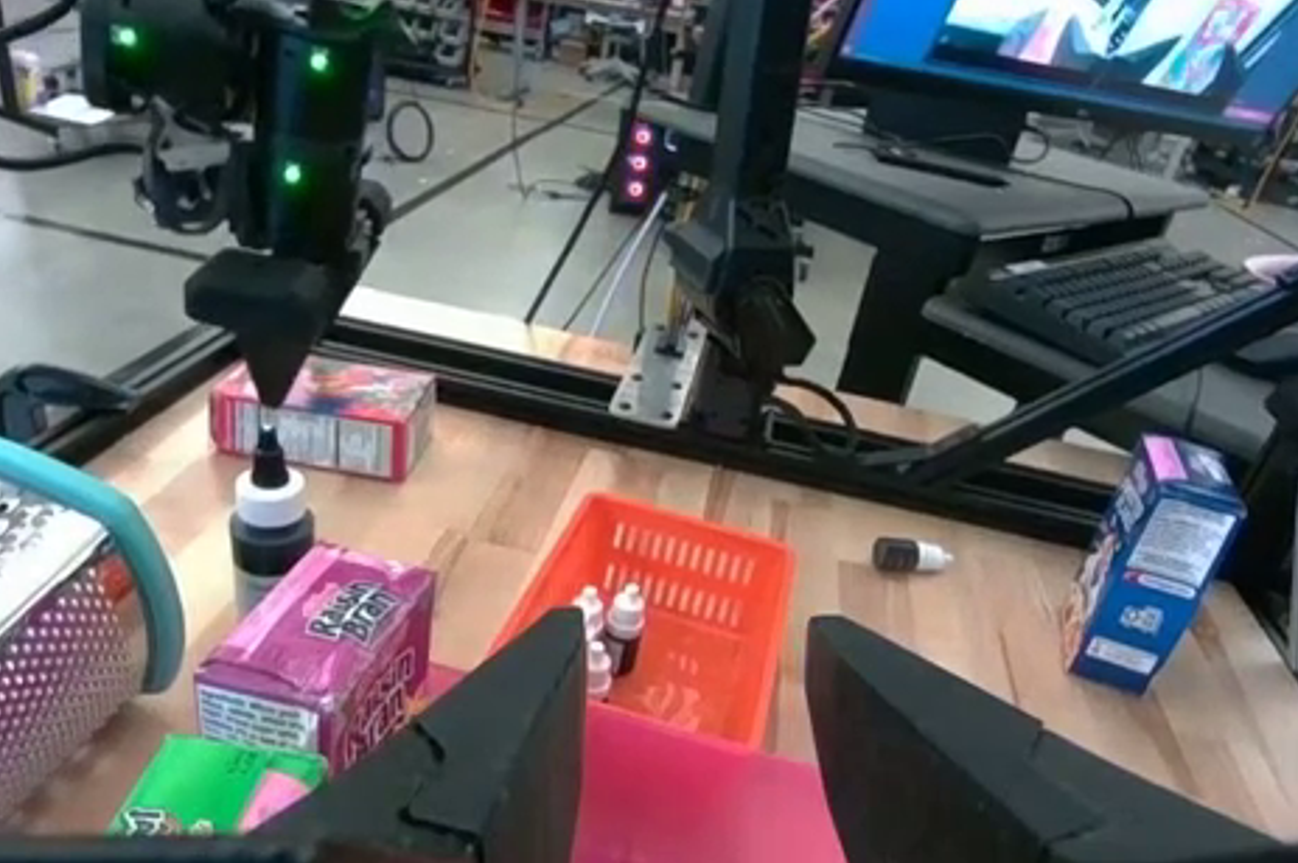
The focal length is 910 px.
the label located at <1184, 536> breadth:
3.7 centimetres
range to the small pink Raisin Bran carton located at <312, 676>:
24.5 centimetres
